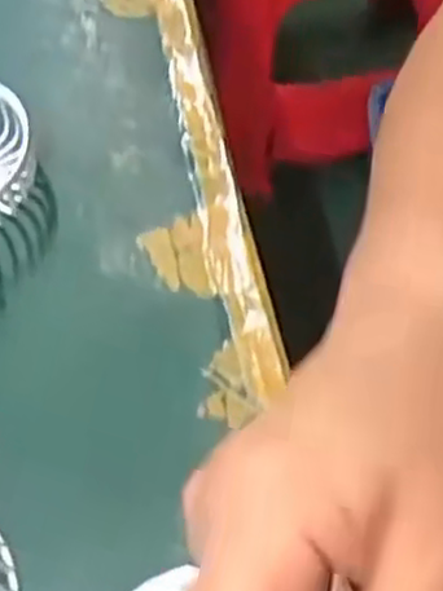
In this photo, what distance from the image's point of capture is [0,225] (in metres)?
0.428

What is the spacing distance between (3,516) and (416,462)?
0.852 feet

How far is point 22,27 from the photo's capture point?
50.9 cm

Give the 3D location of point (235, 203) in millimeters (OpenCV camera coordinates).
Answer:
(6, -43, 417)

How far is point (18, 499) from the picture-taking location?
402 millimetres

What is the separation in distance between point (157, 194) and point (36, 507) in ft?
0.500

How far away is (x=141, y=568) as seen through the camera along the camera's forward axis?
407 mm

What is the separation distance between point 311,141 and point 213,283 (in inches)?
35.12

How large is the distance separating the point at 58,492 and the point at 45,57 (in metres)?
0.241

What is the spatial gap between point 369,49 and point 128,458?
861 mm

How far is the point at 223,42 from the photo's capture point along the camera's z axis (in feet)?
3.614

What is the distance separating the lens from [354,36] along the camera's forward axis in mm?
1125

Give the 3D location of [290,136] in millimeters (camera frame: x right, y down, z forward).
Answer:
(95, -221, 1235)

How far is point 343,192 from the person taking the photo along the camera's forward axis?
1413mm

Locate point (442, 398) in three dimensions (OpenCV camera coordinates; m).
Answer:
(0.046, 0.021, 0.194)

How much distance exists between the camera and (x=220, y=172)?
16.99 inches

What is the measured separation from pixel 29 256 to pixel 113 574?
0.490 feet

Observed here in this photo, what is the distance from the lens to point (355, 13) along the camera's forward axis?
1.095m
